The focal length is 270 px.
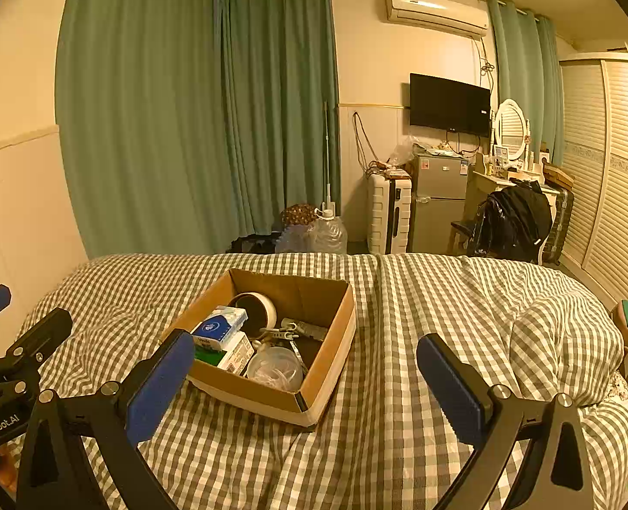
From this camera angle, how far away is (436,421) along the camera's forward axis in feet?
0.62

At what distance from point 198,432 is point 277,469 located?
126mm

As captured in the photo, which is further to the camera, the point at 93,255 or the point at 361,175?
the point at 361,175

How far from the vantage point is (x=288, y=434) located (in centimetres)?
28.4

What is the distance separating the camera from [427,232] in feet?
6.04

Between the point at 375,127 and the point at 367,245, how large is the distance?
3.243ft

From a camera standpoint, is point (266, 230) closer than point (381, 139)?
No

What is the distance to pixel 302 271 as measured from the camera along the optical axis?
59.3 cm

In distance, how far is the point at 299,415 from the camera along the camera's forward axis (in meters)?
0.26

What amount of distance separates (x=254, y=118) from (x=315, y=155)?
611 mm

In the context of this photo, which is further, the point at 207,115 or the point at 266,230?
the point at 266,230

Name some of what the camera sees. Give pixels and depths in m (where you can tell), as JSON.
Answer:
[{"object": "green-and-white flat box", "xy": [224, 354], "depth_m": 0.317}, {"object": "white suitcase", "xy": [389, 216], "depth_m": 1.792}, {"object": "blue-and-white tissue pack", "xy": [219, 326], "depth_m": 0.334}, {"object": "black bag", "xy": [510, 220], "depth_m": 1.003}, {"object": "small fridge", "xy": [439, 198], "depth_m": 1.734}, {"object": "louvred wardrobe", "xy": [610, 159]}]

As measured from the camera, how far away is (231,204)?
7.319ft

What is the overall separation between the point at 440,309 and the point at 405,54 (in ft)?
7.17

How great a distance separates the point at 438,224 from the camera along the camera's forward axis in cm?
181.0

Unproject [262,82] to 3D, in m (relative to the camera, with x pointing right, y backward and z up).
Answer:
(-0.421, -1.887, 1.455)

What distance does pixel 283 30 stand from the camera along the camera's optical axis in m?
1.65

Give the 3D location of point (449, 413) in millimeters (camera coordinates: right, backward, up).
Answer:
(49, -75, -57)
